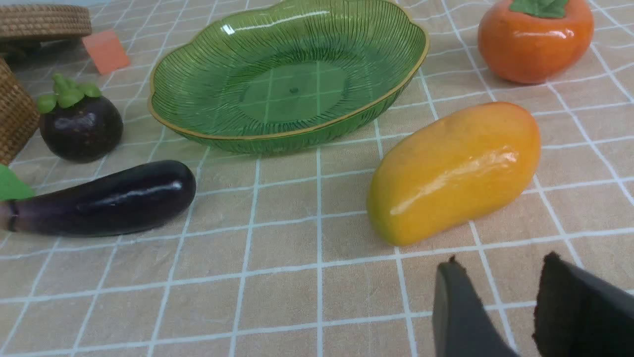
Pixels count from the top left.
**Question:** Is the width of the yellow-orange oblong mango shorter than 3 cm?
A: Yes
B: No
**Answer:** B

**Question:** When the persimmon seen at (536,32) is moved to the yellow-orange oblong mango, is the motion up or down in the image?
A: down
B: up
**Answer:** A

